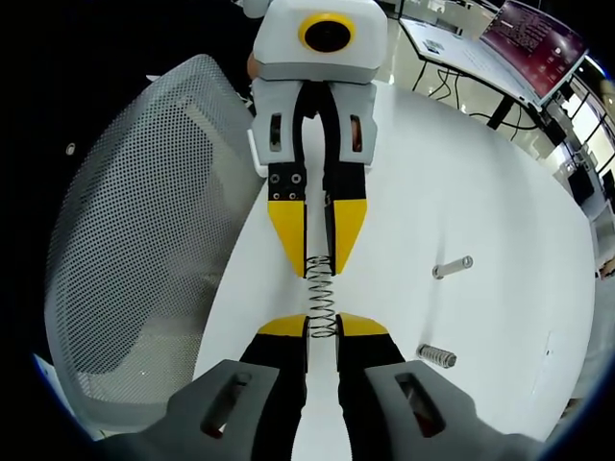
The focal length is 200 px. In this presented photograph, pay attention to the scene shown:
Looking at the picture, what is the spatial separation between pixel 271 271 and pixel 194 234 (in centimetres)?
10.0

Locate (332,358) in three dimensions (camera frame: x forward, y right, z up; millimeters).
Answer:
(167, 16, -127)

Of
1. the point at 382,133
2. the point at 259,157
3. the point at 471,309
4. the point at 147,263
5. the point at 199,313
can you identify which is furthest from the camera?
the point at 382,133

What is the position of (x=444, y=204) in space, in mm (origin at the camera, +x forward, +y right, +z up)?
(229, 171, 31)

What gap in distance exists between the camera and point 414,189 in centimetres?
23.7

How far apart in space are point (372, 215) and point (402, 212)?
0.126ft

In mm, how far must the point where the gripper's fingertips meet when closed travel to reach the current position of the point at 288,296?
73

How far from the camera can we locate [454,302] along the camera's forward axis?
0.182 m

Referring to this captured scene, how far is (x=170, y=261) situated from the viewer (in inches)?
7.02

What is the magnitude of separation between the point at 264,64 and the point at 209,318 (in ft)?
0.753

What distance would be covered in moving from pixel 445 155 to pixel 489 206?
0.109 meters

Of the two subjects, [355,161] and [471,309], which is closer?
[355,161]

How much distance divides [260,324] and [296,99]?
0.195m

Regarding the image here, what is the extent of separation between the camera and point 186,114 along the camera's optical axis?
15.4 centimetres

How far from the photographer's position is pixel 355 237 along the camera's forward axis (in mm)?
117

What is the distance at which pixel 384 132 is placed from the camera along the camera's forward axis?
277 mm

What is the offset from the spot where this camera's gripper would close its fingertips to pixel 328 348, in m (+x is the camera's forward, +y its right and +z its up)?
(0.046, 0.009, -0.055)

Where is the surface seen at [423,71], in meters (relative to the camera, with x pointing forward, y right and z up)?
(0.562, 0.445, 0.641)

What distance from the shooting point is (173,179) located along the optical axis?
16.6 centimetres

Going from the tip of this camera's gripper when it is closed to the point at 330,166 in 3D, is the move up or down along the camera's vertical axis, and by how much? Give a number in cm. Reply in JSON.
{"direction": "up", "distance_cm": 9.9}

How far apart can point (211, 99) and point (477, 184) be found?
38.3 cm

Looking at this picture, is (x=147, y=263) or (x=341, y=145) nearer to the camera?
(x=341, y=145)

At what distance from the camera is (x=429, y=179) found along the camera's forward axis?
244mm

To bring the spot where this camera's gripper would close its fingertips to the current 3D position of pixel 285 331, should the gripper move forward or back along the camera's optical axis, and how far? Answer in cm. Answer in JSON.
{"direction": "back", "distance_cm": 4.0}

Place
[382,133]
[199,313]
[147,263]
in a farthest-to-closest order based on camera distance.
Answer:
[382,133]
[199,313]
[147,263]

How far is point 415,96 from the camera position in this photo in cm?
32.7
